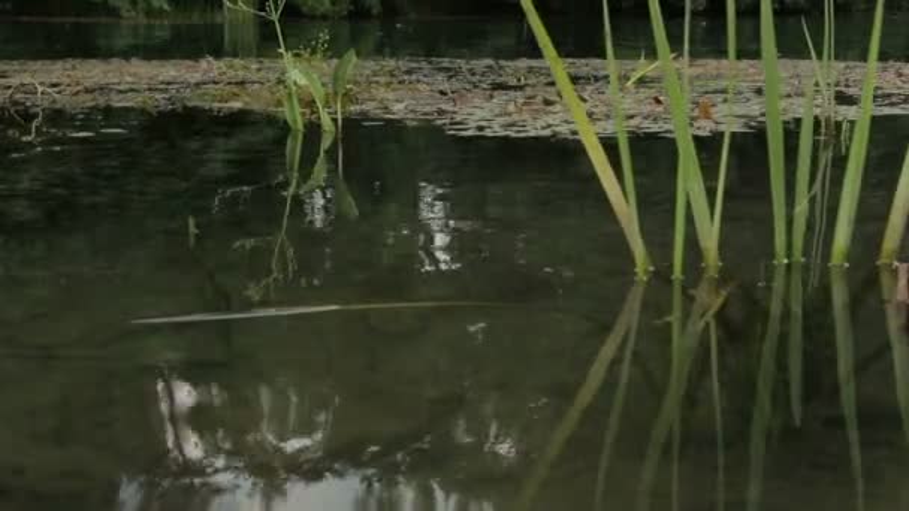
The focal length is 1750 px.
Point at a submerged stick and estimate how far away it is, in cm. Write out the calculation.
Position in the image: (310, 311)
Edge pixels: (133, 320), (507, 305)
Size in the image = √((507 − 133)² + (320 − 305)²) = 374 px
Real size ≈ 62.8 cm
Depth = focal length × real size / size in the image = 1750 × 62.8 / 374 = 293.9 cm
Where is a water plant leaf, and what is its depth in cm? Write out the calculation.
Position in the image: (803, 172)
Edge pixels: (797, 260), (811, 79)
Size in the image = √((811 − 797)² + (260 − 79)²) = 182 px
Real size ≈ 31.5 cm
Depth = focal length × real size / size in the image = 1750 × 31.5 / 182 = 302.9 cm
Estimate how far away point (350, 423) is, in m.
2.517
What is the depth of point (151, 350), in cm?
278.0
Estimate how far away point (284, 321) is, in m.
2.926
